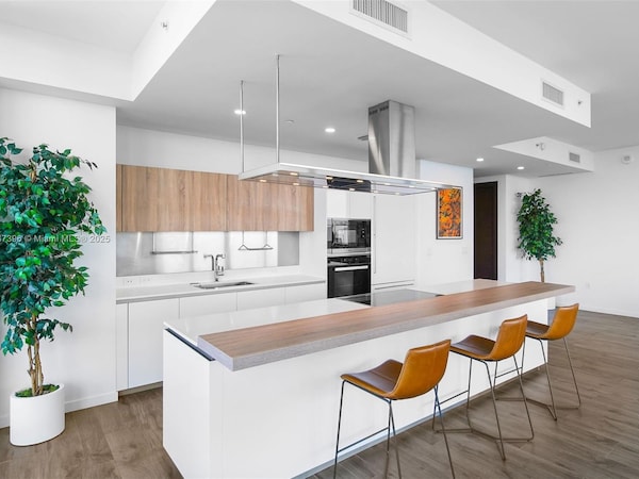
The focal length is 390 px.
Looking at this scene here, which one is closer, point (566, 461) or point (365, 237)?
point (566, 461)

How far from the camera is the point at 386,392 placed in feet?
6.71

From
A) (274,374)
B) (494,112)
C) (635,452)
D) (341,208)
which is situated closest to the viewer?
(274,374)

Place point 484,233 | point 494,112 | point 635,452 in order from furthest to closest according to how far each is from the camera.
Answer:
1. point 484,233
2. point 494,112
3. point 635,452

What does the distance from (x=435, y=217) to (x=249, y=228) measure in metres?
3.13

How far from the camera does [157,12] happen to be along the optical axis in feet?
8.24

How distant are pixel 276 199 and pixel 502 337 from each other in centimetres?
296

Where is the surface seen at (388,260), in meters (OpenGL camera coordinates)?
(0.97, -0.29, -5.53)

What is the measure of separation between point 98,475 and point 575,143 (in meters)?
7.16

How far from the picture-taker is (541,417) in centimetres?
309

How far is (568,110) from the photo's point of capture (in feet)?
11.8

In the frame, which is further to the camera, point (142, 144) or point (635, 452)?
point (142, 144)

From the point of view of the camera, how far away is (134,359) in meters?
3.43

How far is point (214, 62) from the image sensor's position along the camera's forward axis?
8.04 ft

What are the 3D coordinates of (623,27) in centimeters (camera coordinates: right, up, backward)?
(208, 145, -269)

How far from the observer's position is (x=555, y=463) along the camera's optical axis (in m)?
2.48

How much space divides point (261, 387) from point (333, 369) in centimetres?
50

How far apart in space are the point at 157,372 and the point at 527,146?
5502mm

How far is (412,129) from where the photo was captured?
3.28 meters

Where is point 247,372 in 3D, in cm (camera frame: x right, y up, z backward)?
(-38, -70, -204)

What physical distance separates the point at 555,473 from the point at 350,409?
4.21 ft

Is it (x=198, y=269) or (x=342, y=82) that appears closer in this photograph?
(x=342, y=82)

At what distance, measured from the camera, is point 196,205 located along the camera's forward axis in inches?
160
